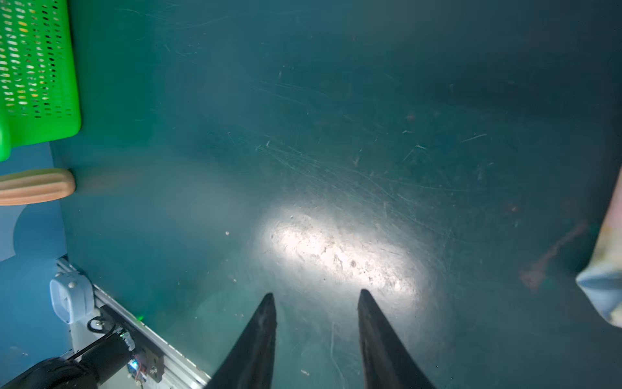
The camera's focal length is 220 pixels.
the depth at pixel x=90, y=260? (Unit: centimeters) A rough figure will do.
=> approximately 48 cm
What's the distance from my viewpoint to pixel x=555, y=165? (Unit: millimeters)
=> approximately 144 mm
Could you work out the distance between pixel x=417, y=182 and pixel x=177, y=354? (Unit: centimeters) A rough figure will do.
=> approximately 49 cm
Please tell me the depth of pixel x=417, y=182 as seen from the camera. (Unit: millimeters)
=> approximately 180 mm
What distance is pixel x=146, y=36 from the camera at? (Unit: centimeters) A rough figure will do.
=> approximately 28 cm
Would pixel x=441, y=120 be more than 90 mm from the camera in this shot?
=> yes
